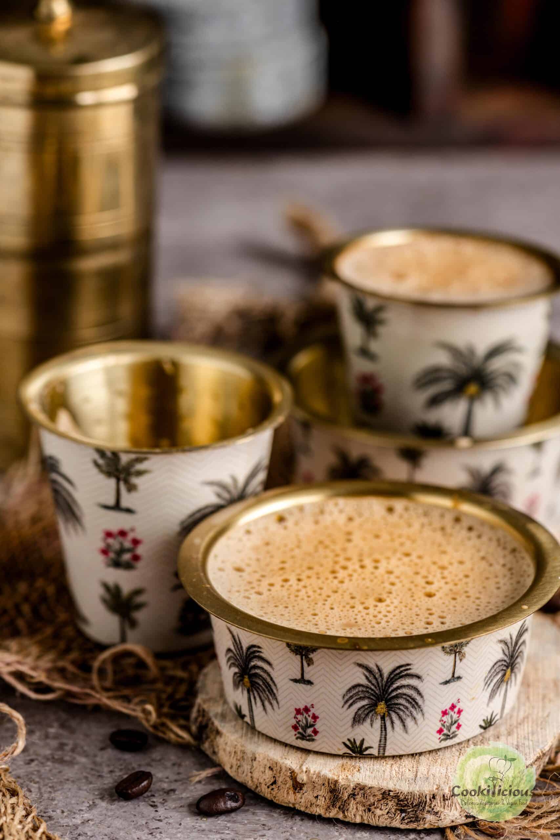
Guess the length of the gold rim at [152, 354]. Around 7.5 cm long.
What is the longest dimension of the white cup with palm tree print at [149, 472]? Approximately 8.3 cm.
What's the distance from my viewpoint to the white cup with palm tree print at [149, 472]? Around 46.4 cm.
